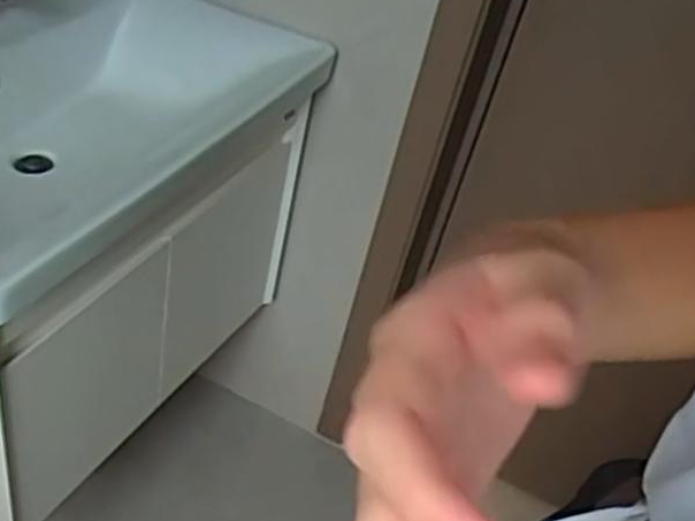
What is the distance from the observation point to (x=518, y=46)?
57.44 inches

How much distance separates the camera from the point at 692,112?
66.00 inches

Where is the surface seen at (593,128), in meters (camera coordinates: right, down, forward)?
(0.404, -0.213, 1.631)

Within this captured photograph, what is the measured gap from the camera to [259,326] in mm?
1695

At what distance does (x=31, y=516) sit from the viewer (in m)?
1.15

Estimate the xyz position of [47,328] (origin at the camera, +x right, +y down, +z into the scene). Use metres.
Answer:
(-0.362, 0.079, 0.996)

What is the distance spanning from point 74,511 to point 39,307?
77.4 cm

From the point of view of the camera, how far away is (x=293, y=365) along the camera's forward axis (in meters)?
1.76

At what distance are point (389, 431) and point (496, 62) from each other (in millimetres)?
1319

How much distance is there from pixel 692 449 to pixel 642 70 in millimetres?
1297

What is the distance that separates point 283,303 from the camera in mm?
1696

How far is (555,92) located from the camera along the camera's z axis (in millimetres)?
1556

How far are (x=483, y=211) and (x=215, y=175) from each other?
22.26 inches

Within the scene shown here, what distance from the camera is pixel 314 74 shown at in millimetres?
1340

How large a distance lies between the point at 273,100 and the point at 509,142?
485 millimetres

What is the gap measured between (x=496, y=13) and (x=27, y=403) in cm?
88.4

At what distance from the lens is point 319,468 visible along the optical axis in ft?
5.88

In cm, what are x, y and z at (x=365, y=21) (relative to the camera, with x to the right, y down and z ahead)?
(1.6, -36.0, 143.1)
